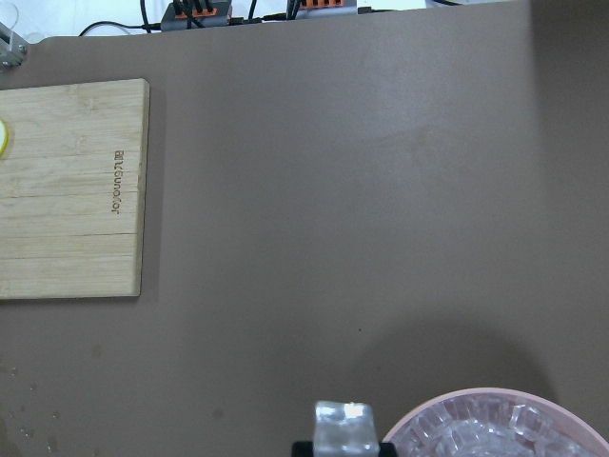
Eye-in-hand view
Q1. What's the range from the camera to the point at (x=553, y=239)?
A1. 42.4 centimeters

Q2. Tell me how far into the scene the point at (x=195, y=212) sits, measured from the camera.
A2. 47.0 centimeters

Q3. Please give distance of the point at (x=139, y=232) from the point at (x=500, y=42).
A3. 43.2 centimeters

